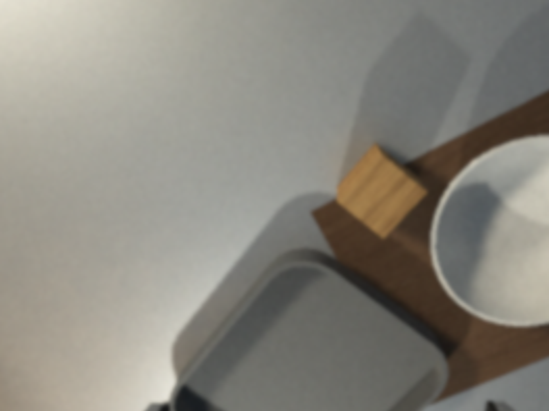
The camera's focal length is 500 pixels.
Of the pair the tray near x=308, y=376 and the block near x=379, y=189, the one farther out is the tray.
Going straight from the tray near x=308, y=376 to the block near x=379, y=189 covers 0.210 m.
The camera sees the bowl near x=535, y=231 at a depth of 0.413 m.
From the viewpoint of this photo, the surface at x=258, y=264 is 0.454 m away.
